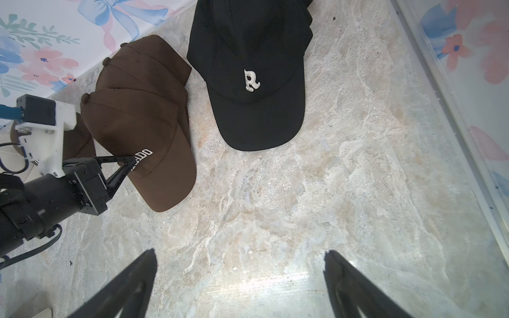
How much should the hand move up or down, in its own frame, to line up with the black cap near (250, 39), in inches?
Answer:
up: 4.5
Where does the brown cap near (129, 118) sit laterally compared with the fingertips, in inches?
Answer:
left: 7.2
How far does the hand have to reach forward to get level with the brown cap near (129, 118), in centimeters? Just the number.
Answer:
21.7
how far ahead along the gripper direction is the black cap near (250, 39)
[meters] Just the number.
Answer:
0.217
